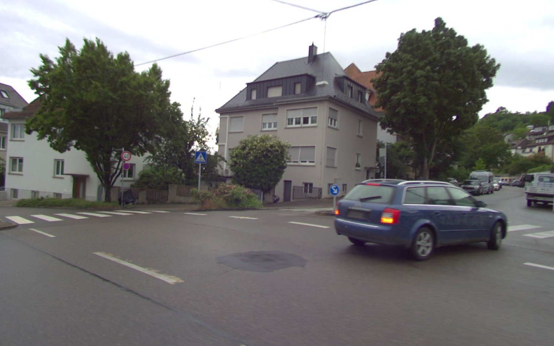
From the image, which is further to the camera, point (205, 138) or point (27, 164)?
point (27, 164)

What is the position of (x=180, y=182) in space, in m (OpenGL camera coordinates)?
(-7.59, -0.77, -27.17)

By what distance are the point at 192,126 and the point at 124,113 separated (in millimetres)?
7424

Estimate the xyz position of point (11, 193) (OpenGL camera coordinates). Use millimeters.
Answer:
(-24342, -1800, -30685)

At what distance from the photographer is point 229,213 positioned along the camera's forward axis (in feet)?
50.6

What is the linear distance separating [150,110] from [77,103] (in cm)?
433

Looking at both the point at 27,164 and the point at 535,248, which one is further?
the point at 27,164

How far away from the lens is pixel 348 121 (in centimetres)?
3080

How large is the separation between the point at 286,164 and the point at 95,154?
12714 mm

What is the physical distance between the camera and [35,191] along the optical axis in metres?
29.6

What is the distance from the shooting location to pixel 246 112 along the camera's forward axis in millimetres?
33536

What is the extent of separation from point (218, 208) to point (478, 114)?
2447cm

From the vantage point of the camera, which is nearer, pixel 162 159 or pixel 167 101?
pixel 167 101

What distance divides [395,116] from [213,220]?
2090cm

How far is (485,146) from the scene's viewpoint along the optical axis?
72197 mm

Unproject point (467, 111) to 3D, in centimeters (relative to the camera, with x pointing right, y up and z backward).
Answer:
(1475, 467, -2858)

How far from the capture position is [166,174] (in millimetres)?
31042

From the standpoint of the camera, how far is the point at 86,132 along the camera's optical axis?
2072 centimetres

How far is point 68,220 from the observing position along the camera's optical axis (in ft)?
44.2

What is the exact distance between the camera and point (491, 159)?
70629 millimetres

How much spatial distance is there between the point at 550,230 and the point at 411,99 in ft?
53.1

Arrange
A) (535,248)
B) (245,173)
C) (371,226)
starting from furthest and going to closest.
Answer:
(245,173), (535,248), (371,226)

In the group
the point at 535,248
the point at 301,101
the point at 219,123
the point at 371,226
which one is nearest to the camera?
the point at 371,226
